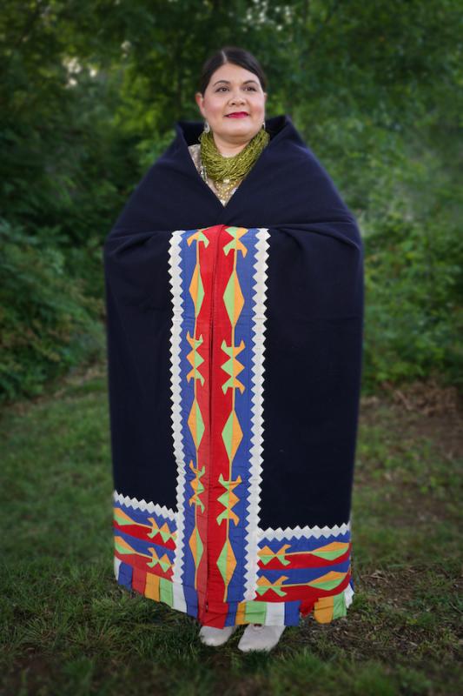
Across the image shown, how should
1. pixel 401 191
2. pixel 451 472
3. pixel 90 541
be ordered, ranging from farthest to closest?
1. pixel 401 191
2. pixel 451 472
3. pixel 90 541

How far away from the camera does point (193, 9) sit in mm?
6039

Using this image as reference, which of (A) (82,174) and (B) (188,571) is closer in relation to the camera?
(B) (188,571)

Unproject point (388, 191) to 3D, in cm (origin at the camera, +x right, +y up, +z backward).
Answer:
(203, 201, -784)

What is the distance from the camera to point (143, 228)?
248cm

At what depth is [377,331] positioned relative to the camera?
679 cm

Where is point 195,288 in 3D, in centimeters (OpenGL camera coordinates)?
(-14, 22, -226)

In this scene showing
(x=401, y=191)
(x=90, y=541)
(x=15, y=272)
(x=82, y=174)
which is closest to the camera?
(x=90, y=541)

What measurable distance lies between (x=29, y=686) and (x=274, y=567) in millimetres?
985

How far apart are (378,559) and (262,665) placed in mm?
1529

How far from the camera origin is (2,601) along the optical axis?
2.85 meters

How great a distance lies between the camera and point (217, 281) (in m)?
2.22

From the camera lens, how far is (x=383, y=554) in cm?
404

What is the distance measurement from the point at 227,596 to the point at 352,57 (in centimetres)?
617

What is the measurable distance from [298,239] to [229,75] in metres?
0.76

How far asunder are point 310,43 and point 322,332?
5.42 m

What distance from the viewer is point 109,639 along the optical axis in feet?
8.27

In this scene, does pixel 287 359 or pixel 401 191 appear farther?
pixel 401 191

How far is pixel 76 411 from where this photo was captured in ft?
20.4

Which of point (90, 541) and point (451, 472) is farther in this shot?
point (451, 472)

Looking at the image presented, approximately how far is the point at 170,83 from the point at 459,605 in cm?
601

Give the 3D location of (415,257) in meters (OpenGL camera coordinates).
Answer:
(2.14, 1.05, -7.06)

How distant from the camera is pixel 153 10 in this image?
5859mm
